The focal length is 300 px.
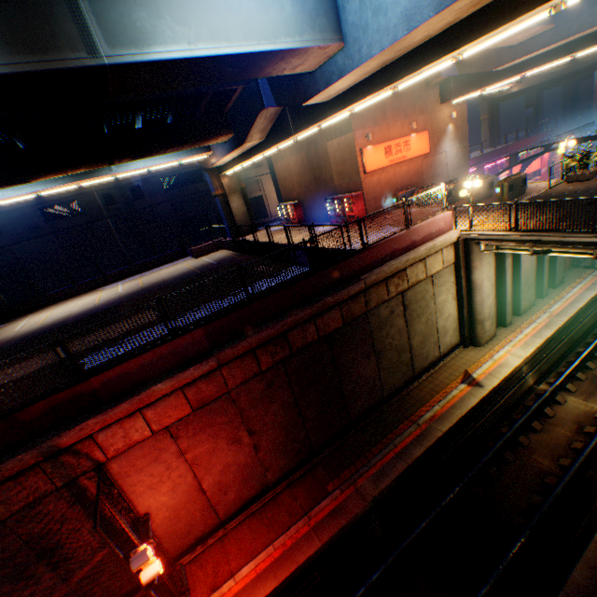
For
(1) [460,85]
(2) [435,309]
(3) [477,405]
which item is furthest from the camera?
(1) [460,85]

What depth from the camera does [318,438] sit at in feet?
39.6

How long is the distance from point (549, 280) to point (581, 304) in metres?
2.51

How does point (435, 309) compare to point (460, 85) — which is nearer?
point (435, 309)

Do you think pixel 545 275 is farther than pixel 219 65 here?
Yes

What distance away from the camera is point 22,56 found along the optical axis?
6.23 m

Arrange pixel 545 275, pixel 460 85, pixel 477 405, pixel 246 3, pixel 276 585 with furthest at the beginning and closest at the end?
pixel 460 85
pixel 545 275
pixel 477 405
pixel 276 585
pixel 246 3

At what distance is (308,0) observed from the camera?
8.91m

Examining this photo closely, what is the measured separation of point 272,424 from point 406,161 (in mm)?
20765

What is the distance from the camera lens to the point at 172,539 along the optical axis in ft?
31.8

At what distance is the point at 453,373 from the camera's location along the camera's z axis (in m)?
14.4

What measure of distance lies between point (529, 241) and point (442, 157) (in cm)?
1572

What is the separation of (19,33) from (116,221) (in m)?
33.5

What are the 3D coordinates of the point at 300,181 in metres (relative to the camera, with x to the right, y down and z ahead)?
(0.21, -10.48, 26.73)

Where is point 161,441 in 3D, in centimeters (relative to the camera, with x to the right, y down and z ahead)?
(-406, 426, 888)

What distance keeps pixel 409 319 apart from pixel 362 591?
9.50 m

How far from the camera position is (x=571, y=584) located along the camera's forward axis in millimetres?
7160

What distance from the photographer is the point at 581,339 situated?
53.0 ft

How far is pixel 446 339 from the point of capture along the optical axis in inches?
600

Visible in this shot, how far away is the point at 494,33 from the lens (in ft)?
25.5

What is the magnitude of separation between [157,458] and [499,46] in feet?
82.0

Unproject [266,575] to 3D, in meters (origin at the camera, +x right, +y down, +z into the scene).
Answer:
(-0.97, 8.31, 8.97)

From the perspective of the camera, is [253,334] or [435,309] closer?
[253,334]
